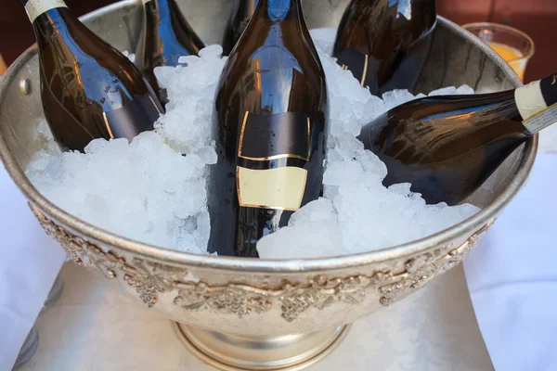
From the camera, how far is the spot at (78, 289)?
17.4 in

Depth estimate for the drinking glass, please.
26.6 in

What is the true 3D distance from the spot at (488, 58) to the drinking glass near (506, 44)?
10.9 in

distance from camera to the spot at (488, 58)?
16.7 in

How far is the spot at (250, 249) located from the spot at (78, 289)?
5.3 in

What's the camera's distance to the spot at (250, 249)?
15.1 in

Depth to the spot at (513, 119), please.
14.7 in

